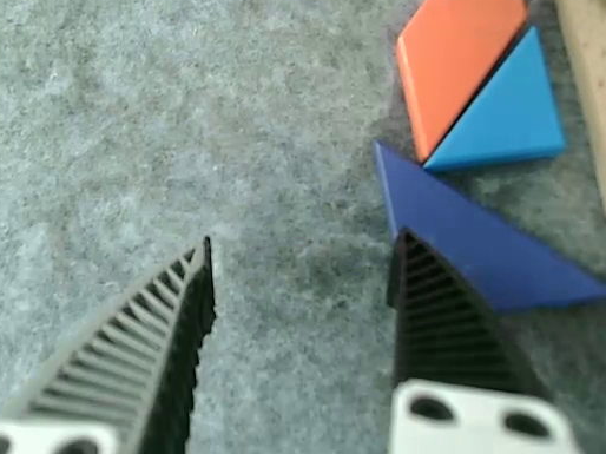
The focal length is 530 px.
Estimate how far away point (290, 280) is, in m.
0.15
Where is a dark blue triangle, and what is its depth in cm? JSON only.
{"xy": [516, 271], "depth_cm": 12.7}
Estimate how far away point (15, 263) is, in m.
0.17
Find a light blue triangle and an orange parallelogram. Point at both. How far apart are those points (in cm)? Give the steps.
Light blue triangle: pixel (508, 124), depth: about 13.6 cm
Orange parallelogram: pixel (453, 40), depth: about 14.5 cm
Difference in the image plane: about 2.6 cm
Depth difference = 14.5 - 13.6 = 0.9 cm
Distance = sqrt(difference in the image plane^2 + depth difference^2) = sqrt(2.6^2 + 0.9^2) = 2.8 cm
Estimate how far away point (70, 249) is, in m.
0.17
